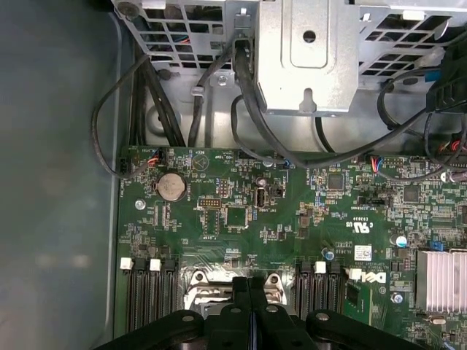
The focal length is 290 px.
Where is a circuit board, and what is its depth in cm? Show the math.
Pixel: (334, 236)
Edges: (117, 241), (450, 253)
Apparent span = √((450 − 117)² + (253 − 241)²) = 333 px
Real span ≈ 24.5 cm
Distance = focal length × real span ÷ apparent span = 290 × 24.5 ÷ 333 = 21.3 cm
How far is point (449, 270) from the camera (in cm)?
20.5
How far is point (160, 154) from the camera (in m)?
0.202
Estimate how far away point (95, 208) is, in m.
0.187
